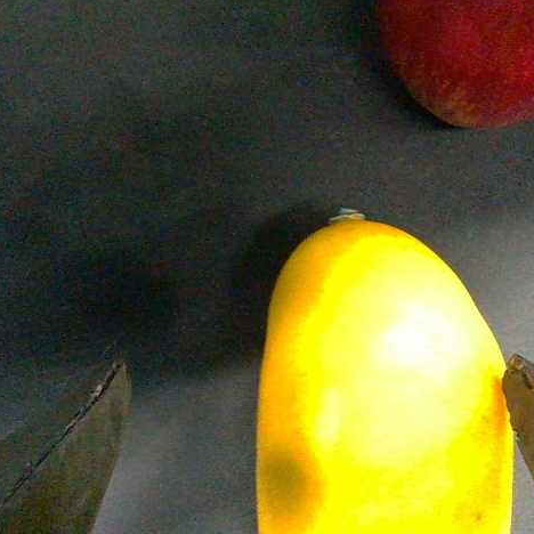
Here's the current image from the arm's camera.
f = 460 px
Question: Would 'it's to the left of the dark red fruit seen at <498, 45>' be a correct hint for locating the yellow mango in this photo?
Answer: Yes

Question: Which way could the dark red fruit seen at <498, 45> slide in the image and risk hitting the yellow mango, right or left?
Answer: Left

